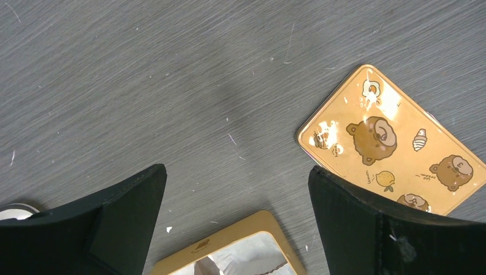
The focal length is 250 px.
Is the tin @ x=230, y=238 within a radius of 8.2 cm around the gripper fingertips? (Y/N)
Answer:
N
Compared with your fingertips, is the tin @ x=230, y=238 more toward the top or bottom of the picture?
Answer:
bottom
